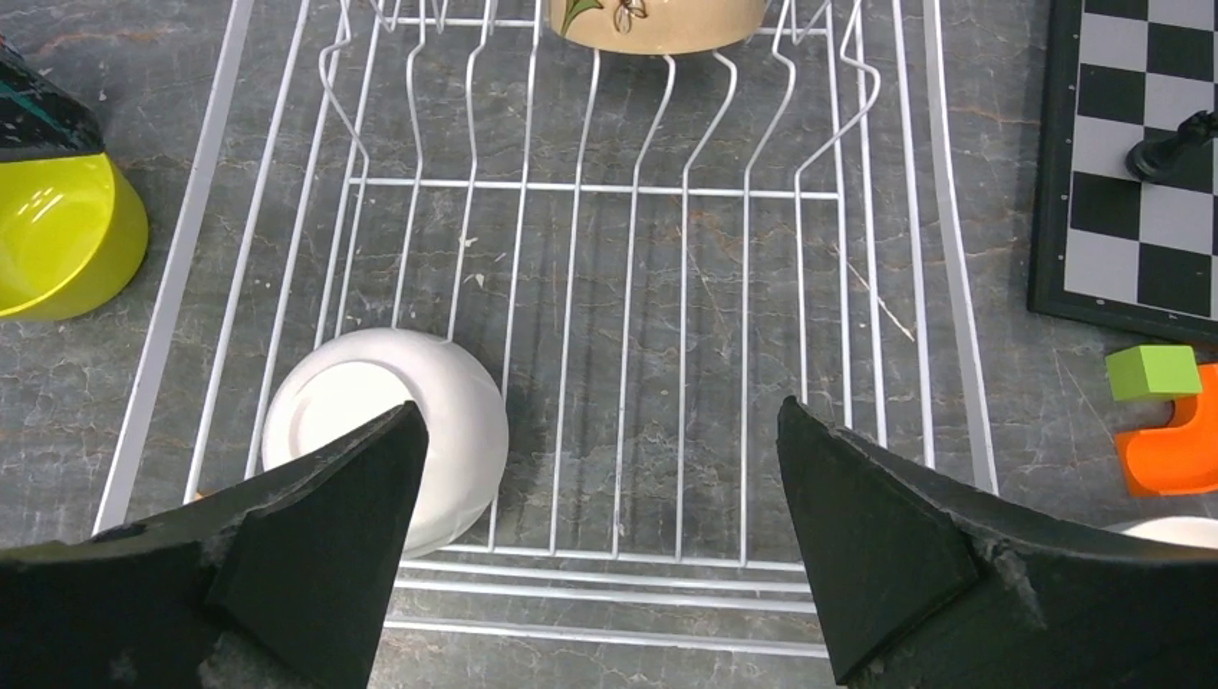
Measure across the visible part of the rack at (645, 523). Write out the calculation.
True span: about 30.1 cm
Opposite edges: (150, 329), (974, 329)
Span in the image = 974 - 150 = 824 px
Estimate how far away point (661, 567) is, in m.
0.310
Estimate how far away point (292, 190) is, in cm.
37.4
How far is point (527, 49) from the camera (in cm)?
39.4
